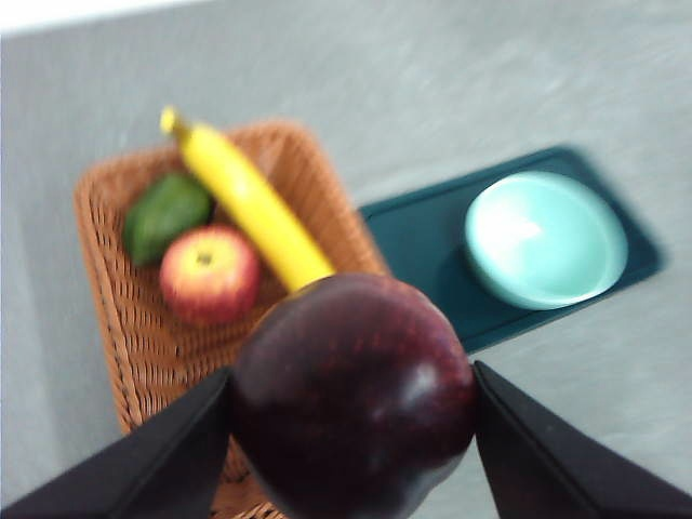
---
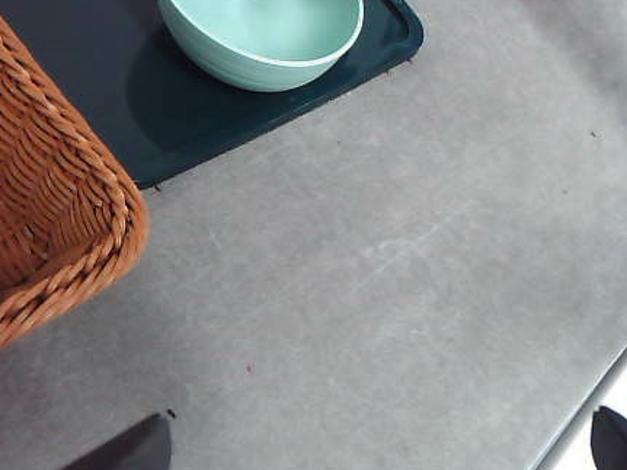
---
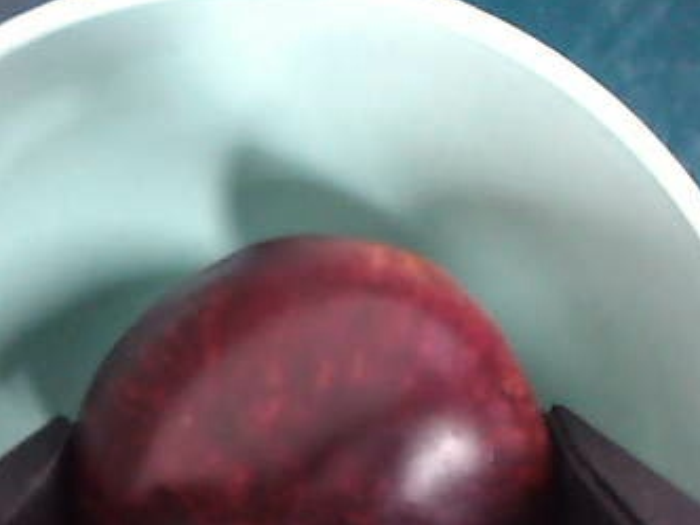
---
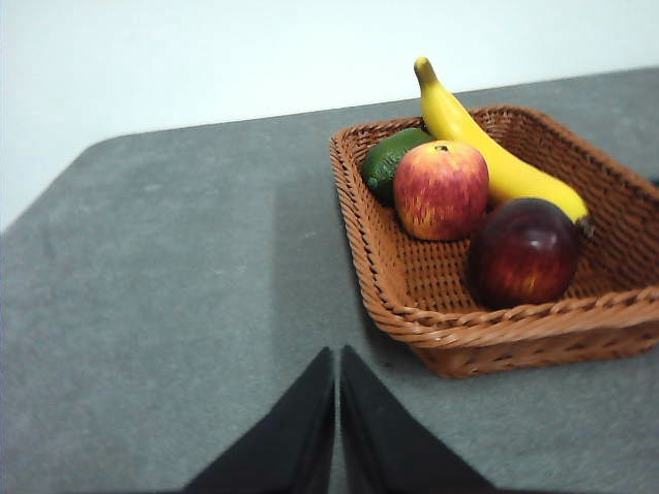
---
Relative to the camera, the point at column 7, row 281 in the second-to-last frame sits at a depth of 0.140 m.
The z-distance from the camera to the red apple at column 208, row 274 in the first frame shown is 0.334 m.
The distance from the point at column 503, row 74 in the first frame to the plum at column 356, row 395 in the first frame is 0.566 m.
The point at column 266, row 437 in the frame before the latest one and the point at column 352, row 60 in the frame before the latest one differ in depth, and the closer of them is the point at column 266, row 437 in the frame before the latest one.
